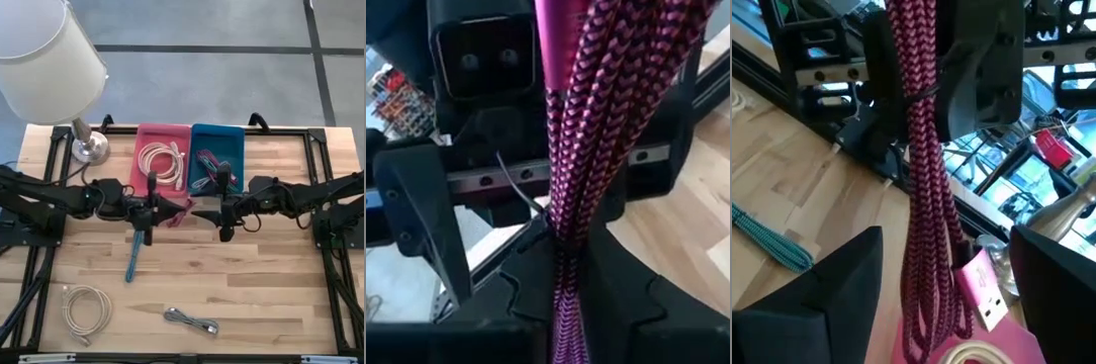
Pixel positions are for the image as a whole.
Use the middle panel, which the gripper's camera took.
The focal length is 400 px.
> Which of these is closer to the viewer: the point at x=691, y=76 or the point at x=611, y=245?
the point at x=611, y=245
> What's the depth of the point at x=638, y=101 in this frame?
7.5 cm
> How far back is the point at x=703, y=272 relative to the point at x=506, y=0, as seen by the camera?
22.7 cm
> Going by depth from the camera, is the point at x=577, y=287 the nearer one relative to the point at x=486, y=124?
yes
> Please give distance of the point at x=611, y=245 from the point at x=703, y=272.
35.4 cm
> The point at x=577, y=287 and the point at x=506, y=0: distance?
13.8 cm
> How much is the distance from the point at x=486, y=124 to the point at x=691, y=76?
44.6 cm
